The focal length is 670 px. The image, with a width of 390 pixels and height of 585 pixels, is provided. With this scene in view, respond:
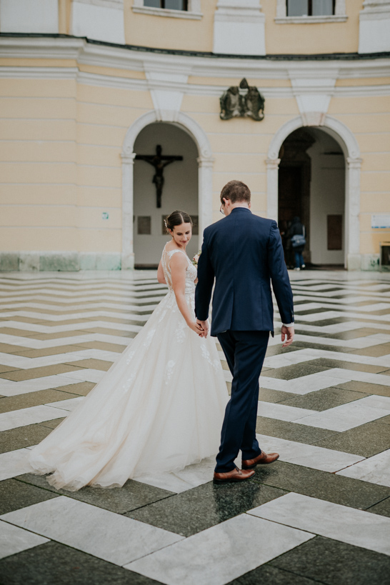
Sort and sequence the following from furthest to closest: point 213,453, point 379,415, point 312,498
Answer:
point 379,415, point 213,453, point 312,498

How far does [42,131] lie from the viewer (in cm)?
1678

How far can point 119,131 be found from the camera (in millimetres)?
17781

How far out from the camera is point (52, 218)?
16.9 metres

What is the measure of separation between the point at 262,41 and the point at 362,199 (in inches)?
202

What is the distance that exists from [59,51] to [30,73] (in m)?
0.91

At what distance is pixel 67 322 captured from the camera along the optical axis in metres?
9.27

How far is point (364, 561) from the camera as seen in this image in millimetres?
2719

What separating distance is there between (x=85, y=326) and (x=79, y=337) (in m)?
0.82

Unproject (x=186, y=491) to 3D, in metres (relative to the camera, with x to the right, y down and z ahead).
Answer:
(-0.04, 1.03, 3.49)

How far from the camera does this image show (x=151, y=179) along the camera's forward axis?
22844 millimetres

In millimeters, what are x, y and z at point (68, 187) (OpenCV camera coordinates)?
(-3206, -2655, 16953)

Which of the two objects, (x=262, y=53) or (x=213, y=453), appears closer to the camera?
(x=213, y=453)

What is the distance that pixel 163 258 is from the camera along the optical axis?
4.32 meters

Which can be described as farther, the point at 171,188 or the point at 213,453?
the point at 171,188

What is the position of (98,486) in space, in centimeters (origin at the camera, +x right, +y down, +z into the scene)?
(-51, 103, 356)

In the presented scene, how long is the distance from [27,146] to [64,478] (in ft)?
47.5

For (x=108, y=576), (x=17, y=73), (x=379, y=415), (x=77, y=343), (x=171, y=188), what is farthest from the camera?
(x=171, y=188)

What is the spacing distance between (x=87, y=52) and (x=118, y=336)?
435 inches

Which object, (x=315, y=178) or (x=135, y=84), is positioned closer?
(x=135, y=84)

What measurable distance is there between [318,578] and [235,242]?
1711mm

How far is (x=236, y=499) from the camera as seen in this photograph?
11.0ft

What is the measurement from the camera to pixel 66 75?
16719 mm
